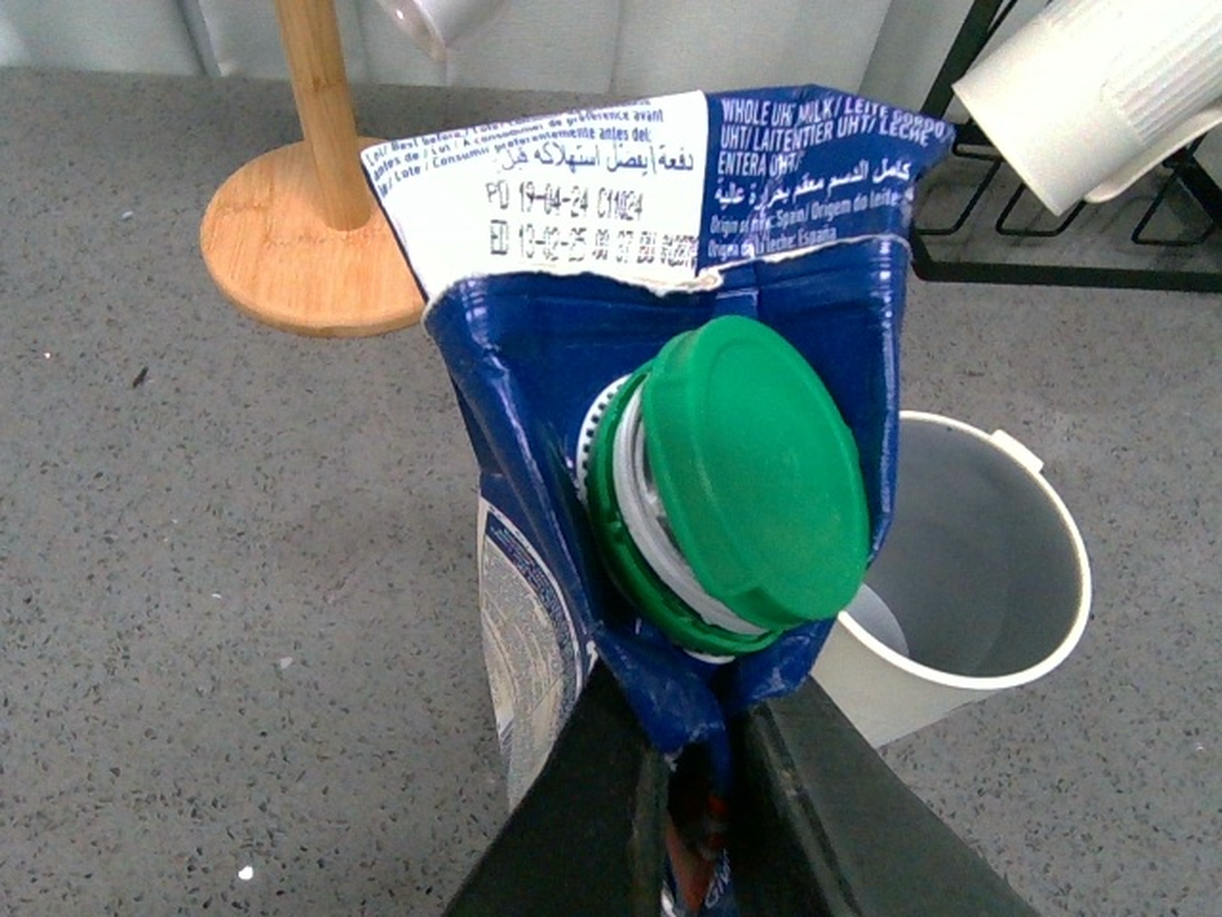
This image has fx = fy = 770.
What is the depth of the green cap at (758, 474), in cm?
6.9
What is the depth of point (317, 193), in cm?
36.6
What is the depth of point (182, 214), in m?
0.364
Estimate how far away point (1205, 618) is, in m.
0.312
